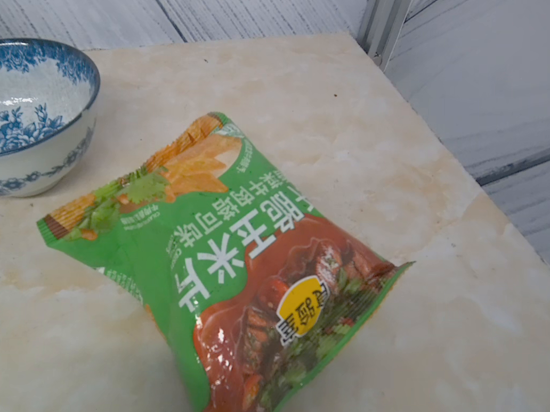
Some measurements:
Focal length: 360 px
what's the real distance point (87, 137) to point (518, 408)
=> 24.7 cm.
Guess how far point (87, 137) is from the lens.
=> 19.2 cm.
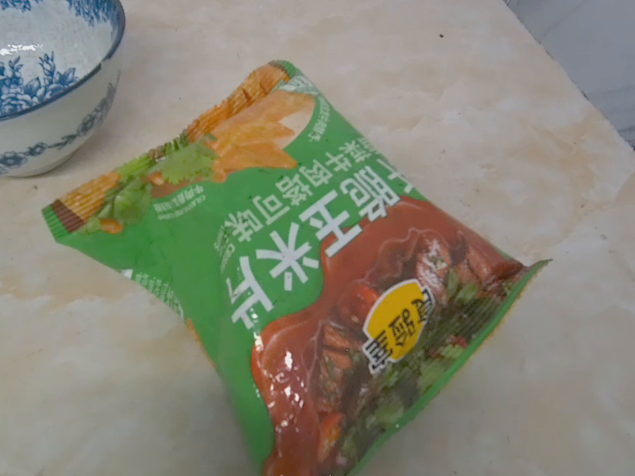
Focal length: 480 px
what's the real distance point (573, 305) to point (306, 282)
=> 12.5 cm.
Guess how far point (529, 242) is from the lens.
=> 22.3 cm.
